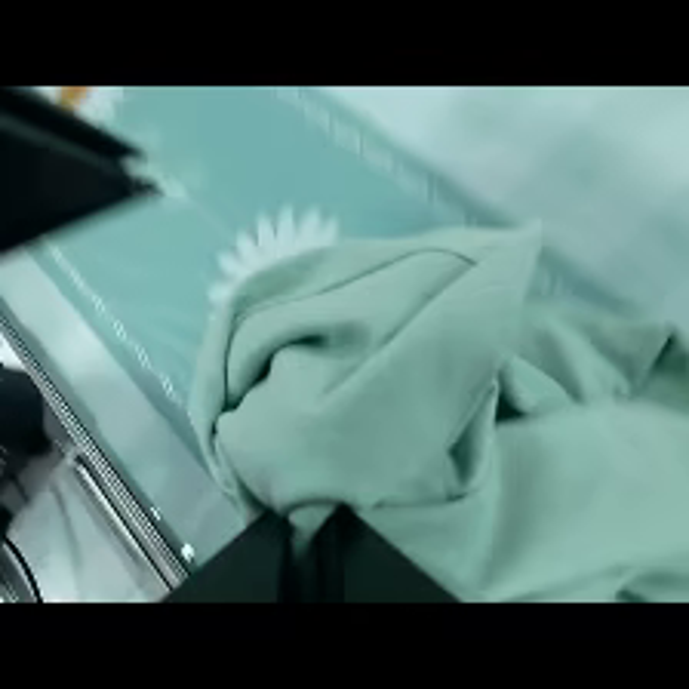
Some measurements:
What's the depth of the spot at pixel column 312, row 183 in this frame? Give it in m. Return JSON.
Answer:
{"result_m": 0.502}
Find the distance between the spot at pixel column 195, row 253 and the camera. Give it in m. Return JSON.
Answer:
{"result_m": 0.537}
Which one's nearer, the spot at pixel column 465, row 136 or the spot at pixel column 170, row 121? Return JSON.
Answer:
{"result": "spot at pixel column 465, row 136"}
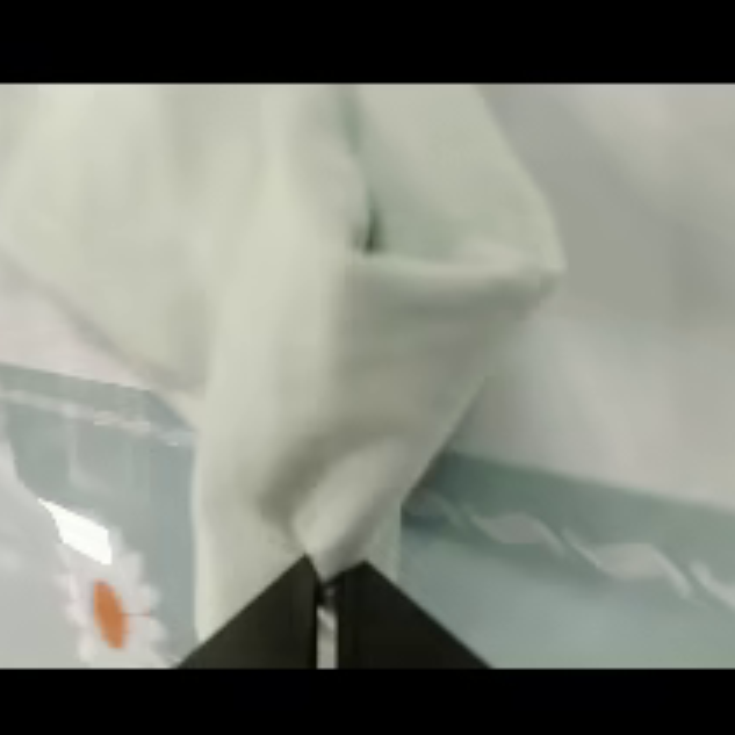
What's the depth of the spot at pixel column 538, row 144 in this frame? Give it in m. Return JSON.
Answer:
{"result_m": 0.207}
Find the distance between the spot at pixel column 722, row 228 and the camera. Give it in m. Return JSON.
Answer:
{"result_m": 0.179}
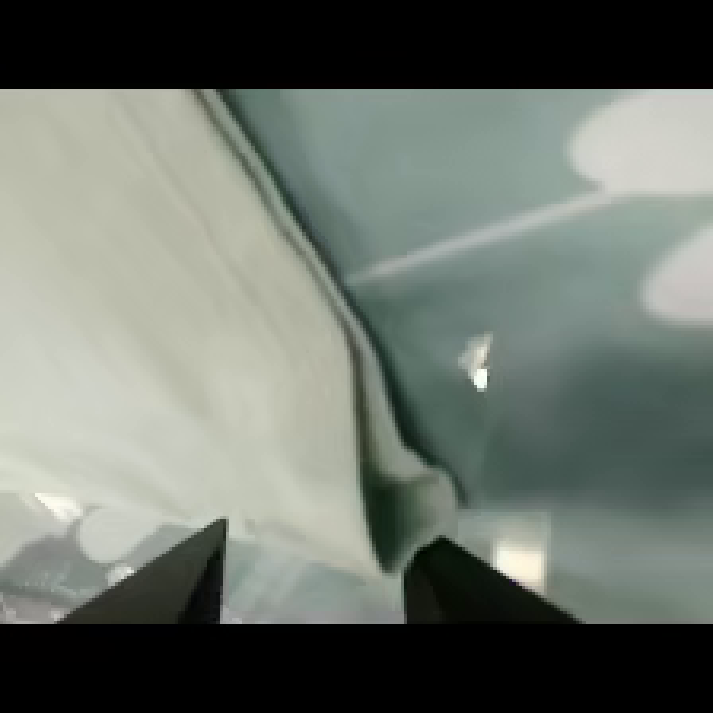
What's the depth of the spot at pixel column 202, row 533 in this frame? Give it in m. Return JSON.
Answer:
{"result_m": 0.178}
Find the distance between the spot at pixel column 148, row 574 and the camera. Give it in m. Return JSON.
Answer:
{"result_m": 0.153}
